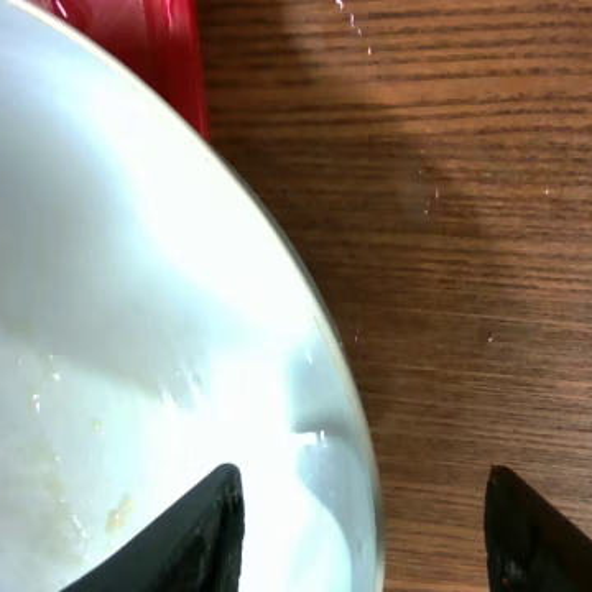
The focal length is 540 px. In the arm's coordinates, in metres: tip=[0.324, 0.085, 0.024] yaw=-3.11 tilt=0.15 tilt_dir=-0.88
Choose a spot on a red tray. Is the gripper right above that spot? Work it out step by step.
Red tray: pixel (143, 30)
Going straight down, the gripper lands at: (369, 443)
Error right in the image ≈ -0.047 m
Error up in the image ≈ 0.080 m
Image right, in the arm's axes = (cos(yaw), sin(yaw)) = (cos(-3.11), sin(-3.11)) = (-1.000, -0.032)
Image up, in the arm's axes = (-sin(yaw), cos(yaw)) = (0.032, -1.000)
Move = error right * image right + error up * image up = -0.047 * (-1.000, -0.032) + 0.080 * (0.032, -1.000) = (0.050, -0.078) m
Goal = tip + move = (0.324, 0.085) + (0.050, -0.078) = (0.374, 0.007) m
Length of the move = sqrt(0.050^2 + (-0.078)^2) = 0.093 m
Lined up (within 0.02 m)? 0.093 >= 0.02, so no
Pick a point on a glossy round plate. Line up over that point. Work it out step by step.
Glossy round plate: pixel (92, 352)
Going straight down, the gripper lands at: (369, 443)
Error right in the image ≈ -0.064 m
Error up in the image ≈ 0.013 m
Image right, in the arm's axes = (cos(yaw), sin(yaw)) = (cos(-3.11), sin(-3.11)) = (-1.000, -0.032)
Image up, in the arm's axes = (-sin(yaw), cos(yaw)) = (0.032, -1.000)
Move = error right * image right + error up * image up = -0.064 * (-1.000, -0.032) + 0.013 * (0.032, -1.000) = (0.064, -0.011) m
Goal = tip + move = (0.324, 0.085) + (0.064, -0.011) = (0.388, 0.074) m
Length of the move = sqrt(0.064^2 + (-0.011)^2) = 0.065 m
Lined up before moving (within 0.02 m)? 0.065 >= 0.02, so no
